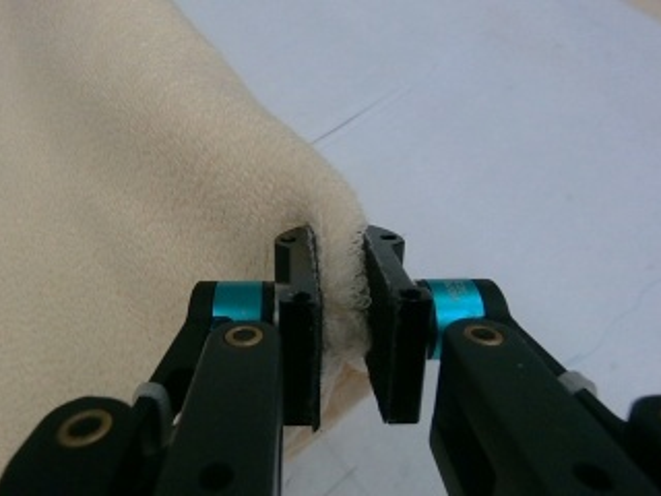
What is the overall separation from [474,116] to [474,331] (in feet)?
0.54

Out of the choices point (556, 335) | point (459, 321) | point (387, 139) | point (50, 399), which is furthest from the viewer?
point (387, 139)

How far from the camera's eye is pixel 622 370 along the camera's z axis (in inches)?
6.57

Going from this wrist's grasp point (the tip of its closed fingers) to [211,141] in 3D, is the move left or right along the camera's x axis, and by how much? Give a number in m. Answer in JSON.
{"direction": "left", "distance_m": 0.035}

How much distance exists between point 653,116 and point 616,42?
4.8 centimetres

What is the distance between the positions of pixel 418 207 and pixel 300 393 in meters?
0.12

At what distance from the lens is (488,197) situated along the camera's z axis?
0.640 feet

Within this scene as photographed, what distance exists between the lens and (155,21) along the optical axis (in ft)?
0.55

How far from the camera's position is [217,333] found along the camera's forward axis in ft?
0.23

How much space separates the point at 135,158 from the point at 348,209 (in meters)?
0.09

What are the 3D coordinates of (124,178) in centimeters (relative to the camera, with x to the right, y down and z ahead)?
(-7.8, -2.6, 16.4)

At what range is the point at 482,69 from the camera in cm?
22.7

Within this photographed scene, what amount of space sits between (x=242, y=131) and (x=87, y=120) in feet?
0.27

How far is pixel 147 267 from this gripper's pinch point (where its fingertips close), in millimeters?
82

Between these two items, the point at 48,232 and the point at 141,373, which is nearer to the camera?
the point at 141,373

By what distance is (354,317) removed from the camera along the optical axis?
9.7 centimetres

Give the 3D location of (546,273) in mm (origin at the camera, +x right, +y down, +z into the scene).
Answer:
(83, 10, 182)

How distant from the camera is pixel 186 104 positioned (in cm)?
14.6

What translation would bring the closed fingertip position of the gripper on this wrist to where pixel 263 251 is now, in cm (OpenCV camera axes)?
(-1.9, -0.5, 2.3)

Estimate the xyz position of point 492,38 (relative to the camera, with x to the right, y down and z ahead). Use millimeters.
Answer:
(82, -107, 237)

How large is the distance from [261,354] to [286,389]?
0.058 feet

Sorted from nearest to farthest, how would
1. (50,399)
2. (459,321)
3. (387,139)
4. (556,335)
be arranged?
(459,321), (50,399), (556,335), (387,139)

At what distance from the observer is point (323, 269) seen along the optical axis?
10.4 cm

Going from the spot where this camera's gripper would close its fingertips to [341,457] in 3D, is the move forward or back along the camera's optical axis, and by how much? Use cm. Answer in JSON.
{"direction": "forward", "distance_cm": 3.5}

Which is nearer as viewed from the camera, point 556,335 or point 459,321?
point 459,321

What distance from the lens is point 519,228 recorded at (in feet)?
0.62

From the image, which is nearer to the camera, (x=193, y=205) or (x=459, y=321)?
(x=459, y=321)
